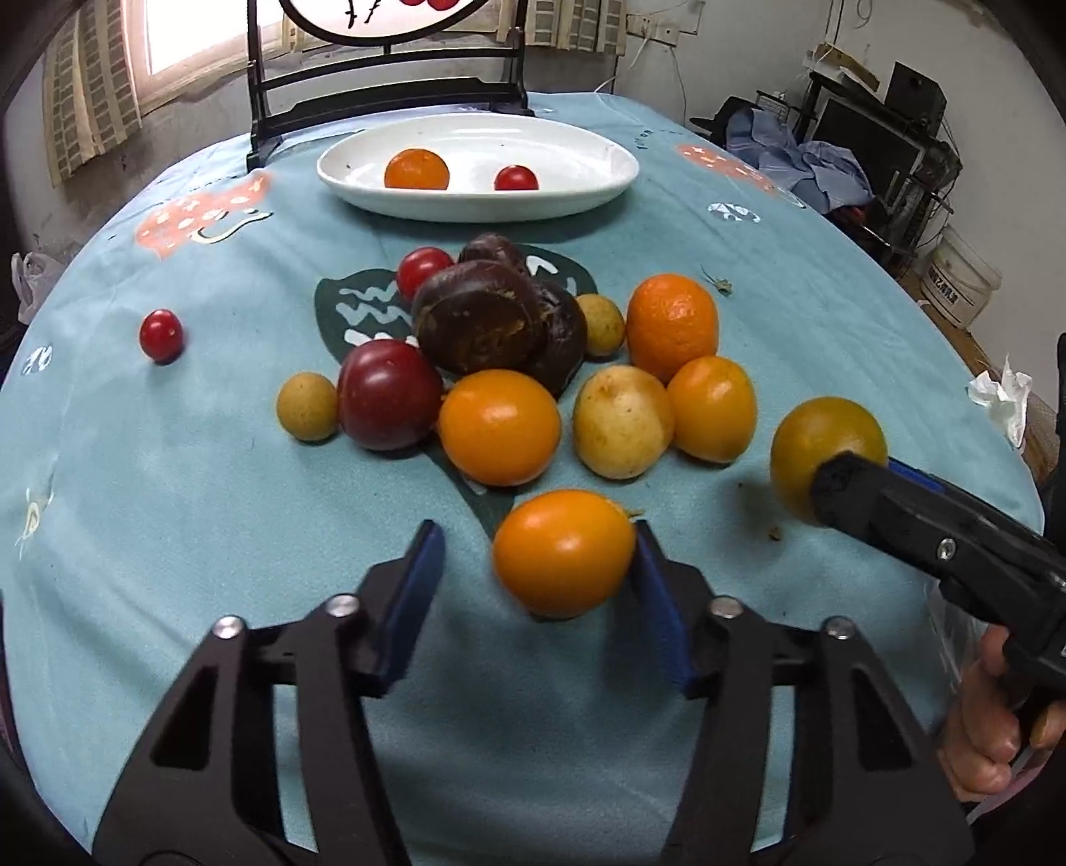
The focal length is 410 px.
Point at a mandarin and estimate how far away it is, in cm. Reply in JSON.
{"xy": [417, 168], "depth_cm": 21.6}
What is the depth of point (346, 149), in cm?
27.0
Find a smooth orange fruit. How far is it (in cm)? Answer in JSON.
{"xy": [563, 553], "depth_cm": 9.6}
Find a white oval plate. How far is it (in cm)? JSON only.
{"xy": [587, 167], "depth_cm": 31.5}
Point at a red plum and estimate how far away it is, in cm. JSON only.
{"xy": [390, 394], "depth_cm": 12.1}
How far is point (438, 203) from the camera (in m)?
0.198
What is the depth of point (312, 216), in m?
0.239
